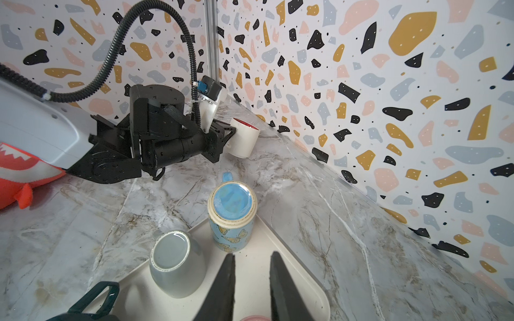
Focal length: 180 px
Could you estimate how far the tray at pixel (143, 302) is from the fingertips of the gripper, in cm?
Something like 31.6 cm.
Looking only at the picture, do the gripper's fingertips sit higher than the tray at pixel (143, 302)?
Yes.
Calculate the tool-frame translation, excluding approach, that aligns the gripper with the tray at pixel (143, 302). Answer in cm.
You'd move 18.1 cm left and 23.9 cm down.
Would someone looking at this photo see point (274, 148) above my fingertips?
Yes.
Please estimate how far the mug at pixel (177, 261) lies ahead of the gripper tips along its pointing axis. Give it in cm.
10.0 cm.
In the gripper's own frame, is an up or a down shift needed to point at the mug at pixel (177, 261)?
It's down.
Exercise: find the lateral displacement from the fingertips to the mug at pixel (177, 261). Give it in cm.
Close to 10.5 cm left.
